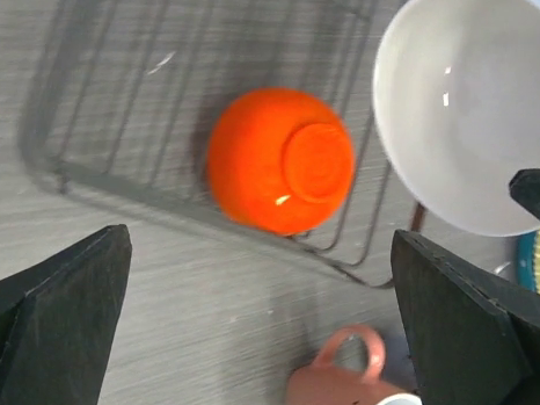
Q: If this photo were placed immediately to the left of another photo, would the white bowl seen at x=501, y=78 be closer to the join than to this photo's outer edge?
A: yes
Q: Say someone nudges the white bowl seen at x=501, y=78 straight toward the middle of the picture. Would it slide right or left?
A: left
